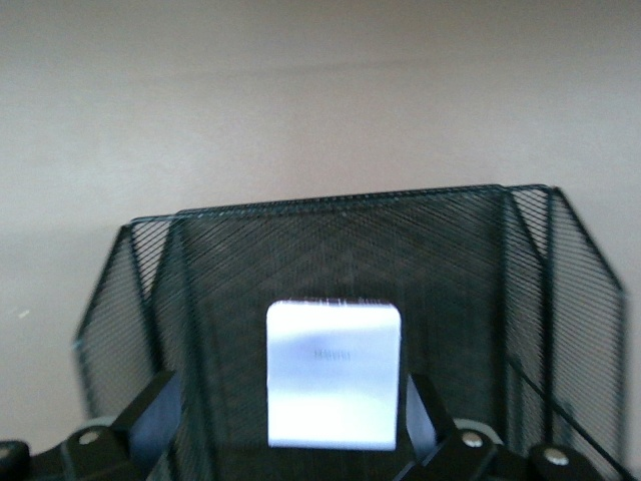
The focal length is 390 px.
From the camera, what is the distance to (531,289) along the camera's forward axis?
0.253 metres

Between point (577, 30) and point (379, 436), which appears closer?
point (379, 436)

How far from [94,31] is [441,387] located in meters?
0.369

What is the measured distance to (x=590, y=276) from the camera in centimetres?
18.7

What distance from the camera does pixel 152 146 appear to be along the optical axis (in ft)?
0.926

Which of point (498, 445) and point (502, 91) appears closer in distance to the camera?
point (498, 445)

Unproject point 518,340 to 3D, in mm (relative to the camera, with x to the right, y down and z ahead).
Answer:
(146, 73, 288)

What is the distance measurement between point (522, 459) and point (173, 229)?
0.240 metres

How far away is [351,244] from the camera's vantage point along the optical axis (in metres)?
0.289

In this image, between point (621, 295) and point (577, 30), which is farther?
point (577, 30)

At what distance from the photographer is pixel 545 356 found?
0.782 feet

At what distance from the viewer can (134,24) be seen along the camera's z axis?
0.272 m

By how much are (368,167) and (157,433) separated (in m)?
0.214

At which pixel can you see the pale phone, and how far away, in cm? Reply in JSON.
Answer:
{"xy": [334, 373], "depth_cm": 22.1}

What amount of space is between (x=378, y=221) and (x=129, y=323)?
175 millimetres

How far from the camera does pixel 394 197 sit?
0.931 ft

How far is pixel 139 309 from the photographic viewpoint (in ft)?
0.724

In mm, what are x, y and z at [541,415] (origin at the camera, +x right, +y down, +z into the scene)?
(143, 114, 252)
